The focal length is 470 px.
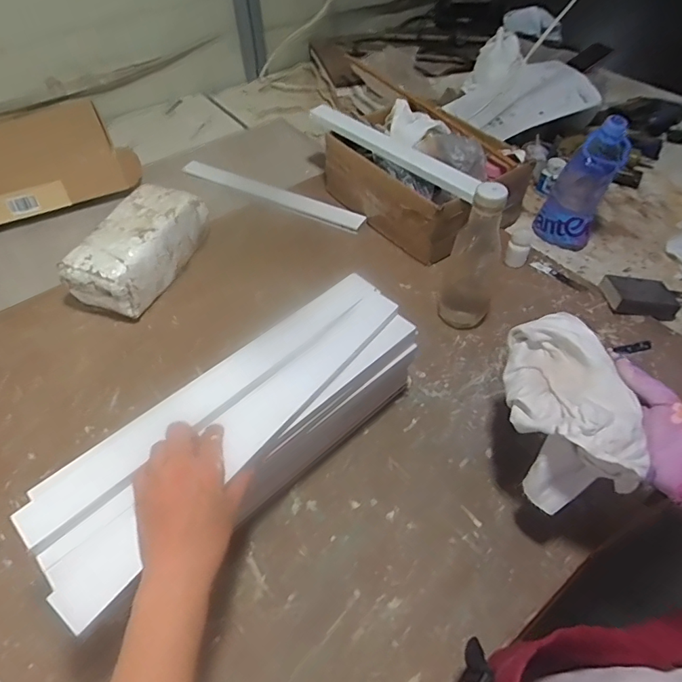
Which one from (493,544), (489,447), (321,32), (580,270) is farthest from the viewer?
(321,32)

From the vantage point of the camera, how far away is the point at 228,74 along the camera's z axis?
4.423ft

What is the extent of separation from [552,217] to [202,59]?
1059 millimetres

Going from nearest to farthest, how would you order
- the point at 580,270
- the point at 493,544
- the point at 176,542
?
the point at 176,542 < the point at 493,544 < the point at 580,270

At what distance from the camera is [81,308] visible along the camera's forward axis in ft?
2.569

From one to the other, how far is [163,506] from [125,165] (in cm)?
84.7

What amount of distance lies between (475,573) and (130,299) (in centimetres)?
60.6

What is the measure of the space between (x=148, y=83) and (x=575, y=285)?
1.213 metres

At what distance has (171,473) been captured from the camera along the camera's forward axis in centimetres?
38.7

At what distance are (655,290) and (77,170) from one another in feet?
3.453

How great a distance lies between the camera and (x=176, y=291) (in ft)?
2.677

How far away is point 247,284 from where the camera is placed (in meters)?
0.856

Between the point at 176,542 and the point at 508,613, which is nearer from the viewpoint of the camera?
the point at 176,542

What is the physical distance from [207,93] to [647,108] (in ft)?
3.573

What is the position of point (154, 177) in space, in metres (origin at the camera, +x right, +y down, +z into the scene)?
(-0.422, -0.368, 1.067)

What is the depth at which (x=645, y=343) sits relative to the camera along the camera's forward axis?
685 millimetres

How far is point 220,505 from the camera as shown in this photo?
0.385 meters

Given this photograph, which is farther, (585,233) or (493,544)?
(585,233)

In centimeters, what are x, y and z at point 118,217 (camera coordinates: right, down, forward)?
(-36.4, -20.2, 77.4)

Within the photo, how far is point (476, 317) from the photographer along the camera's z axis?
2.395 ft

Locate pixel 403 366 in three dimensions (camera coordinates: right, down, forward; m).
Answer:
(0.082, 0.033, 0.614)

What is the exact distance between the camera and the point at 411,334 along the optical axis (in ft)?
1.876

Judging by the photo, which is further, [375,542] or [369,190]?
[369,190]
